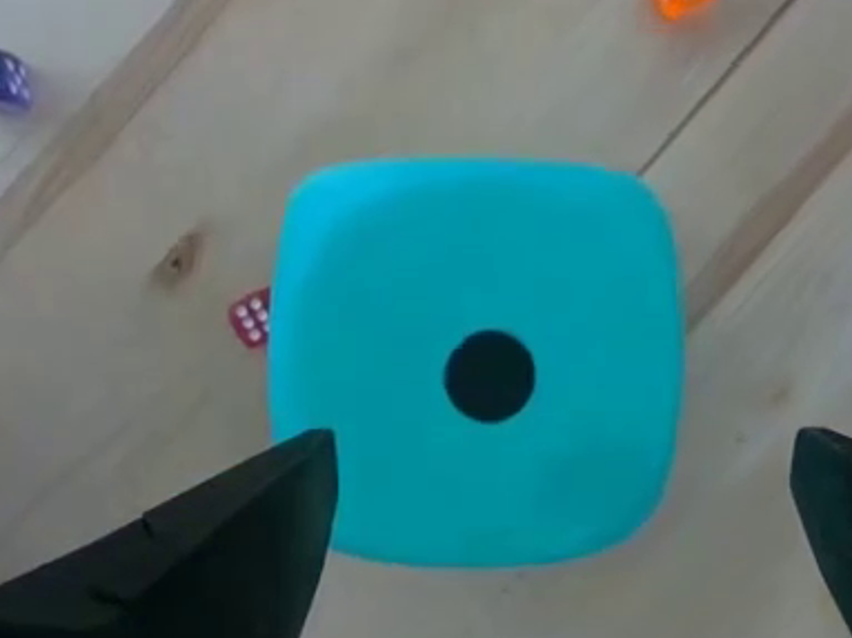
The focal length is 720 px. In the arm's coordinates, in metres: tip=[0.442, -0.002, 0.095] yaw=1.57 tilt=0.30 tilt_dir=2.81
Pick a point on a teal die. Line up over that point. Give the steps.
Teal die: at (477, 287)
Where the gripper would land: (544, 419)
Offset right in the picture ≈ -0.013 m
Offset up in the picture ≈ 0.025 m
Picture right, in the arm's axes = (cos(yaw), sin(yaw)) = (cos(1.57), sin(1.57)) = (0.001, 1.000)
Picture up, in the arm's axes = (-sin(yaw), cos(yaw)) = (-1.000, 0.001)
Move = offset right · picture right + offset up · picture up = -0.013 · (0.001, 1.000) + 0.025 · (-1.000, 0.001) = (-0.025, -0.013) m
Target = tip + move = (0.442, -0.002) + (-0.025, -0.013) = (0.417, -0.015) m
Distance to move = √((-0.025)² + (-0.013)²) = 0.028 m
Already lined up (within 0.02 m)? 0.028 ≥ 0.02, so no
